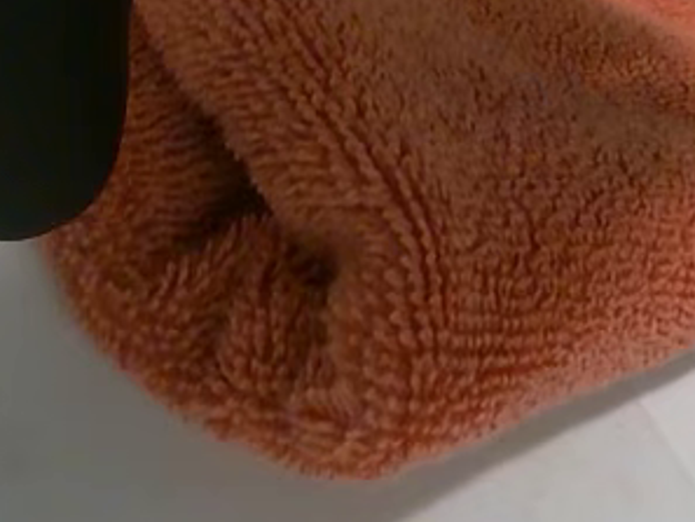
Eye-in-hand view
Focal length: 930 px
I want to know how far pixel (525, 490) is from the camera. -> Somewhere near 14.4 centimetres.
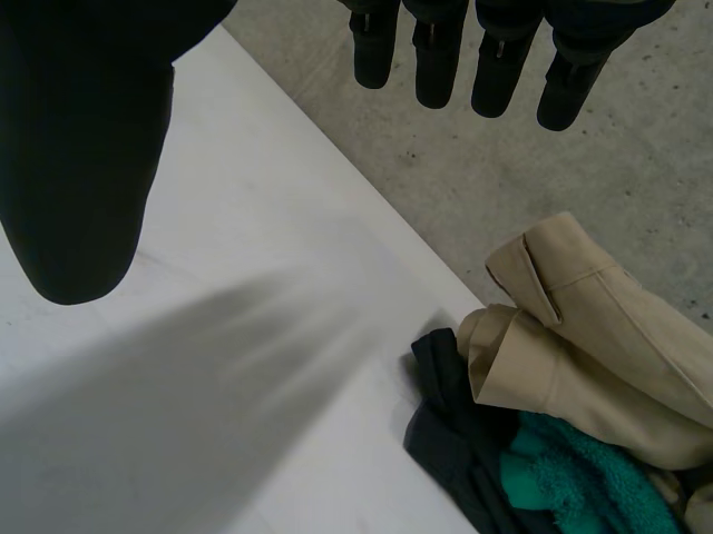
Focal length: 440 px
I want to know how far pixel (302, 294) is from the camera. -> Somewhere near 31.6 centimetres.
